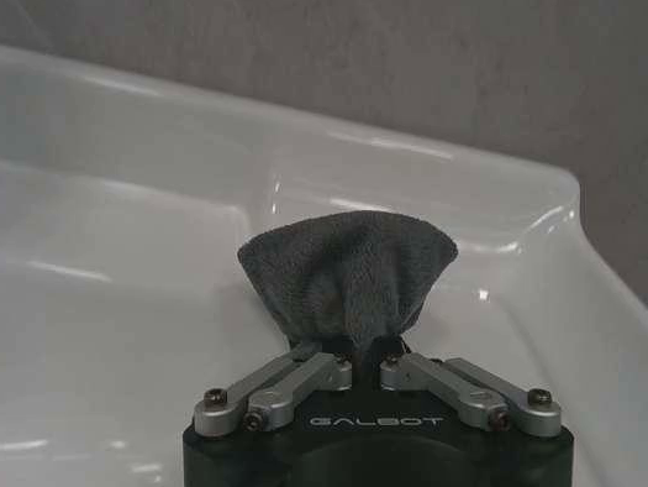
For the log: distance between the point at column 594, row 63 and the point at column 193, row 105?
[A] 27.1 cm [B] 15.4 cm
A
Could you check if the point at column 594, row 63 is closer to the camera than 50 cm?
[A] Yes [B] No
A
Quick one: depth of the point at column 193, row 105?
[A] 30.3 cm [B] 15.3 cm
A
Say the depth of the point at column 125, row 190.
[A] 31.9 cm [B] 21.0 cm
A
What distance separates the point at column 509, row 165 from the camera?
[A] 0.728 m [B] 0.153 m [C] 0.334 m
C
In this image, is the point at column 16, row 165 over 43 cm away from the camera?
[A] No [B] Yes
A
